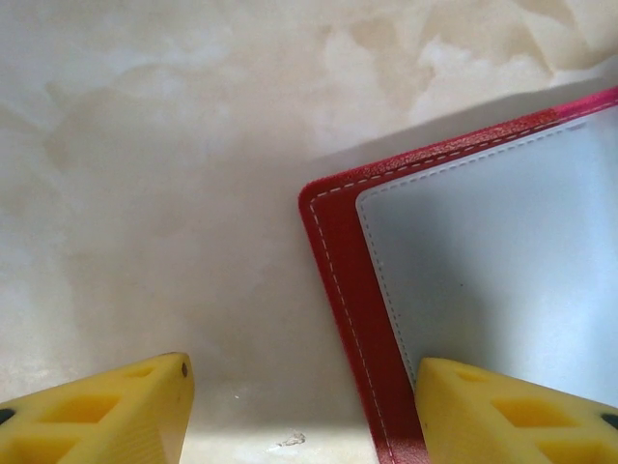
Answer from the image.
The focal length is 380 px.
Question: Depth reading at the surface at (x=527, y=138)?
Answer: 8.5 cm

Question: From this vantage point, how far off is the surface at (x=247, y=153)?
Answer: 8.8 cm

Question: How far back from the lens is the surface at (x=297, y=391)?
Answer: 9.9 cm

